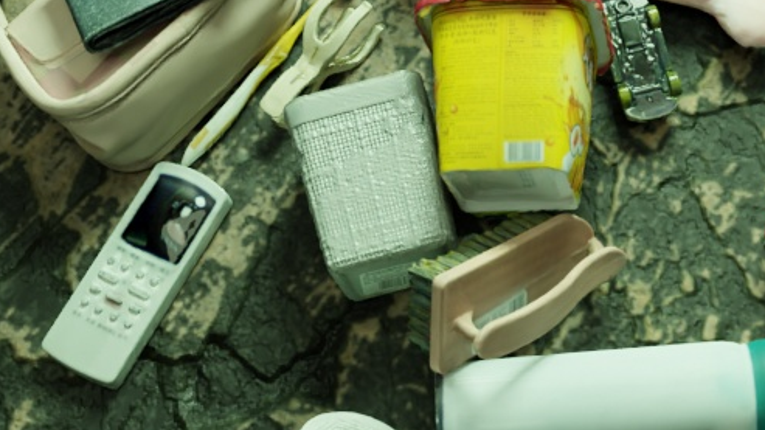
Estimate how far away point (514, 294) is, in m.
0.824
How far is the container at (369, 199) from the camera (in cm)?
89.7
